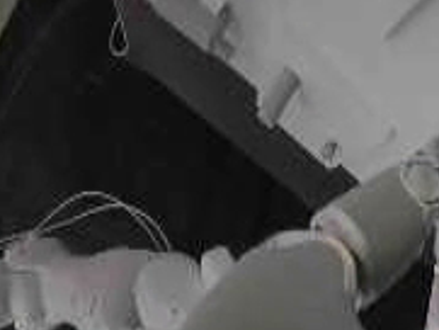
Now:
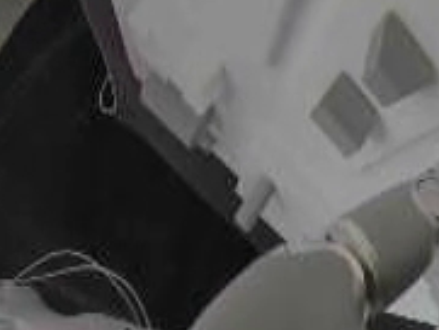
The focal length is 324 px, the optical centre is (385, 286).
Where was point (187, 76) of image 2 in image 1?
out of view
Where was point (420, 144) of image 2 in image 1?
out of view
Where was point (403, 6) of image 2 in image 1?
out of view
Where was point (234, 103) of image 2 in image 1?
out of view
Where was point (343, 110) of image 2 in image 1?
out of view
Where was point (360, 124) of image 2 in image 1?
out of view
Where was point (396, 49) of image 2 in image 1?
out of view
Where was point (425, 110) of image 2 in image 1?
out of view
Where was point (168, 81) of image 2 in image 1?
out of view
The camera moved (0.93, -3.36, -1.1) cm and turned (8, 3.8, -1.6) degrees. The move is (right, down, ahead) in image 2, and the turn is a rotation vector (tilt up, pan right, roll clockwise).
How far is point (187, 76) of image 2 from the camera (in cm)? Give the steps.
Match in image 1: out of view, so can't triangulate
Estimated depth ≈ 17.5 cm
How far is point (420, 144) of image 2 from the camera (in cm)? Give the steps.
Match in image 1: out of view, so can't triangulate
Estimated depth ≈ 13.5 cm
